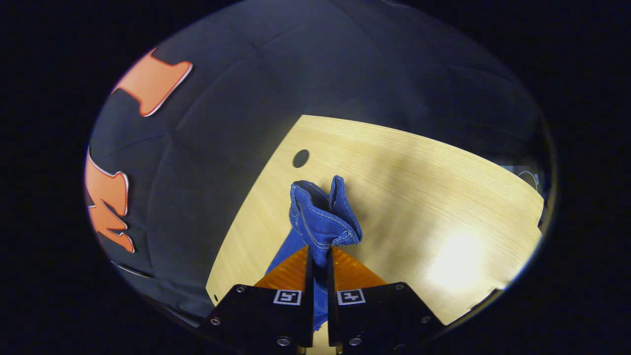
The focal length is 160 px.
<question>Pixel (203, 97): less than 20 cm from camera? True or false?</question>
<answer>False.</answer>
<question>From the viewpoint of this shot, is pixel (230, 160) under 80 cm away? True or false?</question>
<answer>True.</answer>
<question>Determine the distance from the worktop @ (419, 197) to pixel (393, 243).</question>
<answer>Close to 8.9 cm.</answer>
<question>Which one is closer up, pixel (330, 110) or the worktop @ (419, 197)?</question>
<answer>Closer: the worktop @ (419, 197)</answer>
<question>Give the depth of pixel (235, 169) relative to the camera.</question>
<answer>Roughly 42.8 cm.</answer>
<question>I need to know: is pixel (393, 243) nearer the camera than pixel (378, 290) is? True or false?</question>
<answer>False.</answer>
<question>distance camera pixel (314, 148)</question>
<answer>It's about 40.1 cm away.</answer>
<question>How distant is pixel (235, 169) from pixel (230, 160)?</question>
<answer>roughly 3.8 cm</answer>
